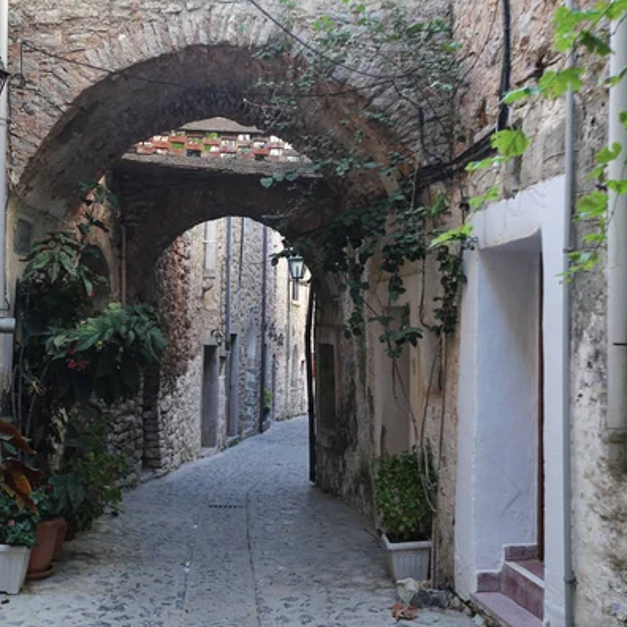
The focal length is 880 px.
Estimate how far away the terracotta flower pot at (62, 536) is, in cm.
605.7
